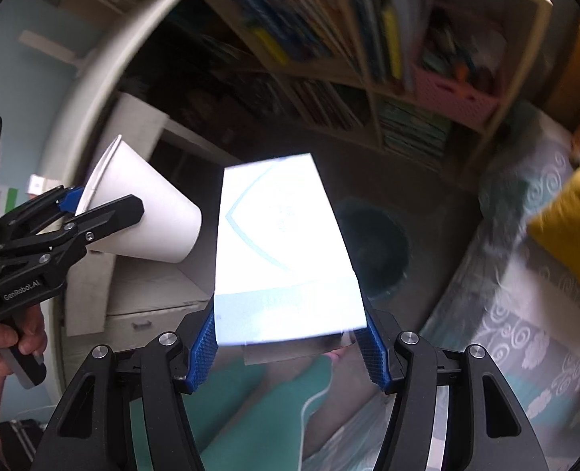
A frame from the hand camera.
**Question:** Work out how far the pink basket at (453,89) is from the dark round bin at (381,249). (in inches) No need to be exact. Just the number.
**Answer:** 20

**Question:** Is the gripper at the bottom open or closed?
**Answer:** It is partly open, with its jaws around a white box-like object.

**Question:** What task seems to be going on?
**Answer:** Two grippers are each holding a white object, perhaps to tidy up the room.

**Question:** Which of the pink basket at (453,89) or the dark round bin at (381,249) is the shorter distance from the camera?
**Answer:** pink basket

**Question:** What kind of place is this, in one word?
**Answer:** Bedroom

